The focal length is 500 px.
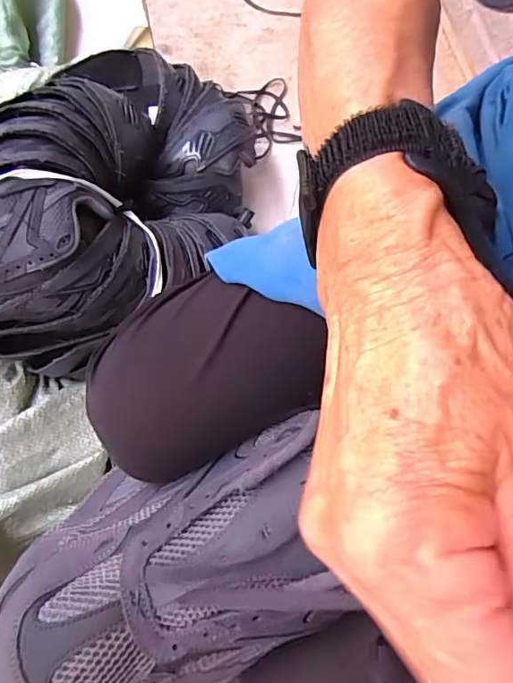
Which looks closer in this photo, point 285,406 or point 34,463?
point 285,406

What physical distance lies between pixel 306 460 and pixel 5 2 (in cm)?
95.1

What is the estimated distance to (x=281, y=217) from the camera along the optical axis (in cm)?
79.8

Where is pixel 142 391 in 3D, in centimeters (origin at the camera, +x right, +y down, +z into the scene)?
(-6.6, 2.8, 28.8)

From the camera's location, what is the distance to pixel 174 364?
0.935ft

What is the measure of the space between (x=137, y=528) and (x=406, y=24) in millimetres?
273

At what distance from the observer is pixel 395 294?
5.16 inches

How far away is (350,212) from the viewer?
0.147m

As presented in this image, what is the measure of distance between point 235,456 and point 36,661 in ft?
0.448

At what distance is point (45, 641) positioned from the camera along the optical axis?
248mm

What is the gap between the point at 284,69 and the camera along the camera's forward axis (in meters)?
0.881

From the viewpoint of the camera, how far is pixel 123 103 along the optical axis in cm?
62.3

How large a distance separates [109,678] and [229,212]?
59.7 cm

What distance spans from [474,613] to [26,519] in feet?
1.913

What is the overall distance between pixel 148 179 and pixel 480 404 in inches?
26.06

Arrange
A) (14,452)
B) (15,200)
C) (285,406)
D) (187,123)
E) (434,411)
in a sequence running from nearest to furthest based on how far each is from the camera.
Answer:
(434,411), (285,406), (15,200), (14,452), (187,123)

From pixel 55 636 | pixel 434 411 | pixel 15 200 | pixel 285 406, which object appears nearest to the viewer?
pixel 434 411

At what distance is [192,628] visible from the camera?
0.257 meters

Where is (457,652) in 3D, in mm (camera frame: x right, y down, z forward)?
(39, 60, 103)

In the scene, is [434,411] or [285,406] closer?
[434,411]

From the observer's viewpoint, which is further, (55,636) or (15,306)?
(15,306)

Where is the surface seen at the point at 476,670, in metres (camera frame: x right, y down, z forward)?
(0.042, 0.063, 0.102)

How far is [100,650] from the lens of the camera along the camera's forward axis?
9.85 inches
